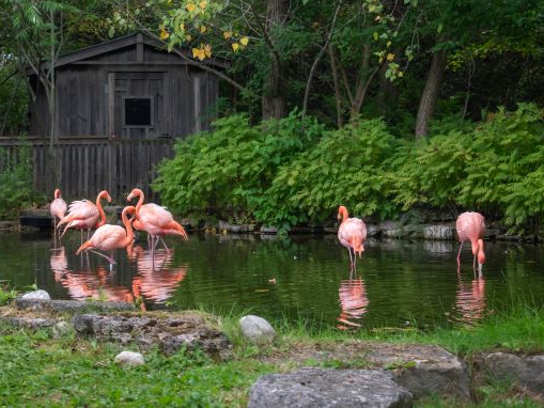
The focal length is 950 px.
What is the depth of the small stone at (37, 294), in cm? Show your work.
Endpoints: (20, 296), (50, 297)
True size ≈ 24.5 cm
Size in the image = √((50 - 20)² + (297 - 296)²) = 30 px
Depth = focal length × true size / size in the image = 950 × 24.5 / 30 = 775.8 cm
